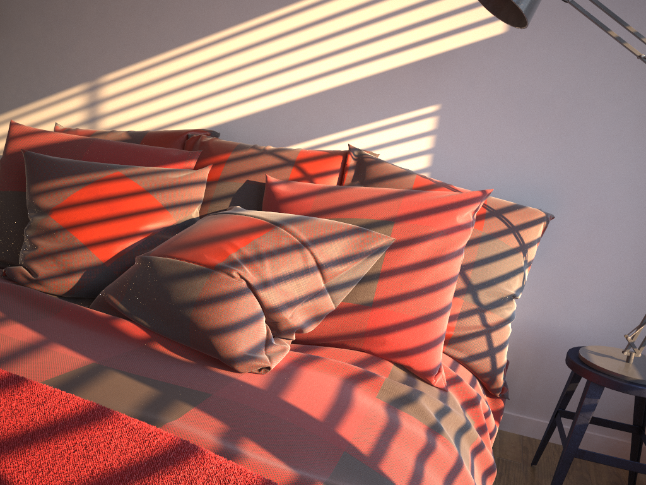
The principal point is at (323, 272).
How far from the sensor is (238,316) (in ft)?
4.15

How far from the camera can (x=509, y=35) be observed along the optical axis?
1996mm

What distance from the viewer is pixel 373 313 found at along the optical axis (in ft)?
4.83

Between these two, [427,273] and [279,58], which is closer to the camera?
[427,273]

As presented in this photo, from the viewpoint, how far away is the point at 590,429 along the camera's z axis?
84.6 inches

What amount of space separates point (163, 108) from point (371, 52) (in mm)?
957

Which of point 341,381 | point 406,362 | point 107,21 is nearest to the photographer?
point 341,381

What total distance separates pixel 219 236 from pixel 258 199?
1.78ft

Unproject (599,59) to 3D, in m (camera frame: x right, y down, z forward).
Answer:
(0.95, -0.73, 1.92)

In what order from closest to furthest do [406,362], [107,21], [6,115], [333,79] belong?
[406,362] < [333,79] < [107,21] < [6,115]

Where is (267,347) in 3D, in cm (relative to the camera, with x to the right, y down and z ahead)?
(-13, 17, 131)

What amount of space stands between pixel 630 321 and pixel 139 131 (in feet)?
6.72

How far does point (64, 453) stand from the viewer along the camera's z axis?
2.40 ft

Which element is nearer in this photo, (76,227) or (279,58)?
(76,227)

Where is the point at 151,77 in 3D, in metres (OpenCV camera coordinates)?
(-0.76, -0.86, 2.47)

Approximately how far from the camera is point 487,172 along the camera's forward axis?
6.89 feet

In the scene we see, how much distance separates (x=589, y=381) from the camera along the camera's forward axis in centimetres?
163

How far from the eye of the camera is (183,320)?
129 centimetres

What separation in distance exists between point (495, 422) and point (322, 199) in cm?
87

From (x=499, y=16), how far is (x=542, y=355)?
124 centimetres

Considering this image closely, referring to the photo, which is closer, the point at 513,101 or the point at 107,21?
the point at 513,101

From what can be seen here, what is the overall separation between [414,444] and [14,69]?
103 inches

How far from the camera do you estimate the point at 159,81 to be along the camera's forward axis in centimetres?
246
